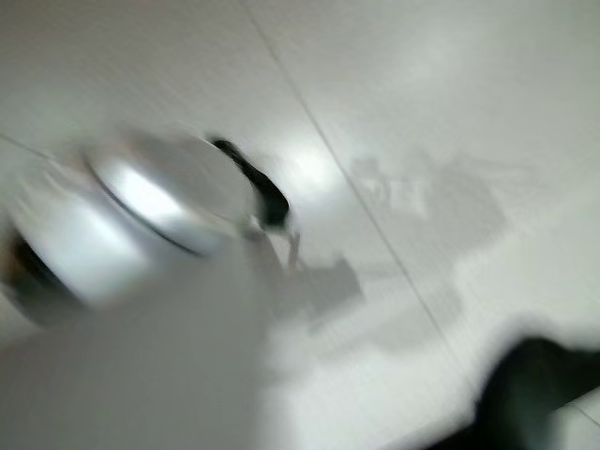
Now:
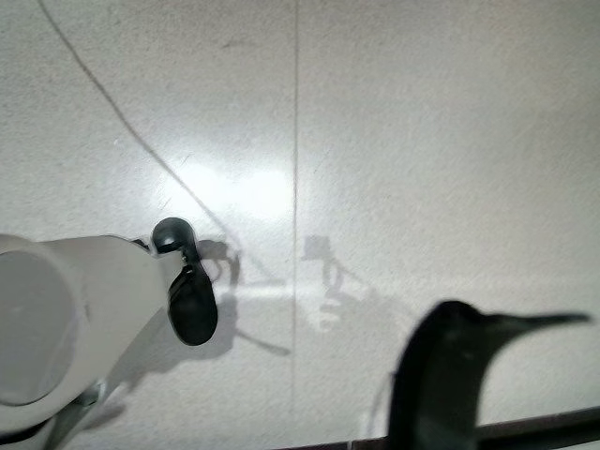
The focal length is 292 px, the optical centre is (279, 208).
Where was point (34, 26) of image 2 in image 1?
out of view
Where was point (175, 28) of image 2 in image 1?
out of view
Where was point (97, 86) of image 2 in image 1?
out of view
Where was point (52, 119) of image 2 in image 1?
out of view
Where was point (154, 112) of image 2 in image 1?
out of view
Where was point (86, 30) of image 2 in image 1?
out of view
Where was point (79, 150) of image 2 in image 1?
out of view
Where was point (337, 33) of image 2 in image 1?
out of view
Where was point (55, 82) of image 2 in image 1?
out of view
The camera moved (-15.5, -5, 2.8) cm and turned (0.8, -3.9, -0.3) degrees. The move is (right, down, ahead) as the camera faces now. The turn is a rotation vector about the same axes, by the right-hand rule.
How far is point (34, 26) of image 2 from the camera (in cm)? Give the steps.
Match in image 1: out of view, so can't triangulate
Depth: about 26.3 cm
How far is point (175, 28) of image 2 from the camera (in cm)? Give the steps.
Match in image 1: out of view, so can't triangulate
Depth: about 26.5 cm
